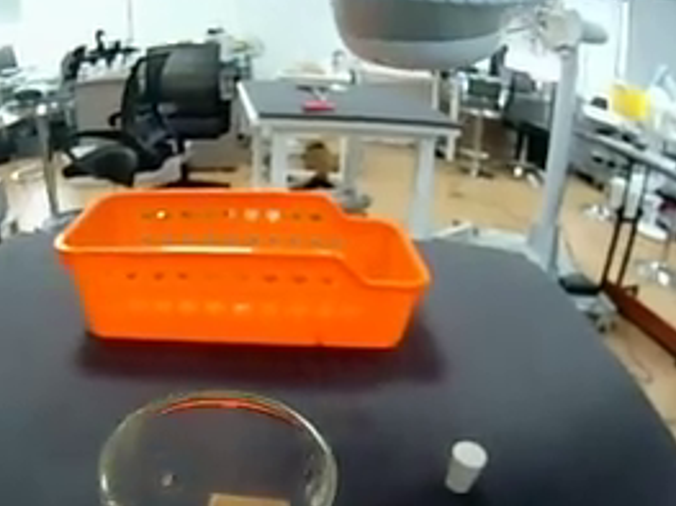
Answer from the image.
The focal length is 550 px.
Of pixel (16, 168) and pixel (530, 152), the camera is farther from pixel (530, 152).
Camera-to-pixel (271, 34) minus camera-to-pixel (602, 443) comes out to 4.48 m.
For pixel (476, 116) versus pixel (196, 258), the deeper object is pixel (476, 116).
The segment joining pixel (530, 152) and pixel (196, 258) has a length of 4.86 m.
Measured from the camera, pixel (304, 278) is 0.41 m away.
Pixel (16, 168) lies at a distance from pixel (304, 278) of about 4.39 m.
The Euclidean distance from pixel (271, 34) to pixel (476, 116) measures 1.99 m.
